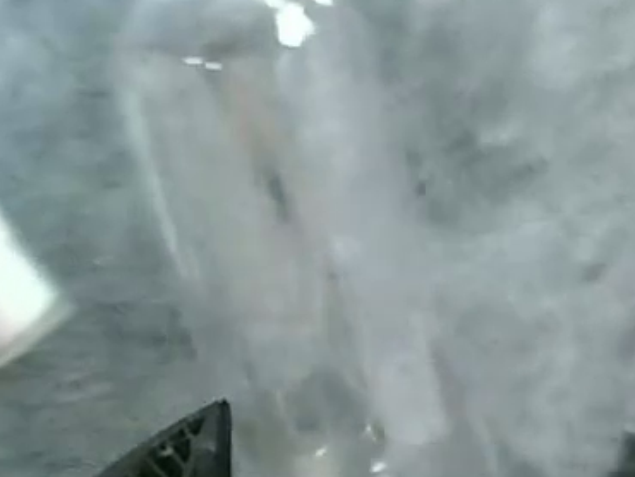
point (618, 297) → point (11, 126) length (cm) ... 12.5
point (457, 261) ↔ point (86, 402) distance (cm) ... 7.7
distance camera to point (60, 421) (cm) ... 14.1
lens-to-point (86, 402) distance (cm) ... 14.2
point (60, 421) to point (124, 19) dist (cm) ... 7.5
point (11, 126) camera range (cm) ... 14.1
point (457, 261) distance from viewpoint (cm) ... 15.7
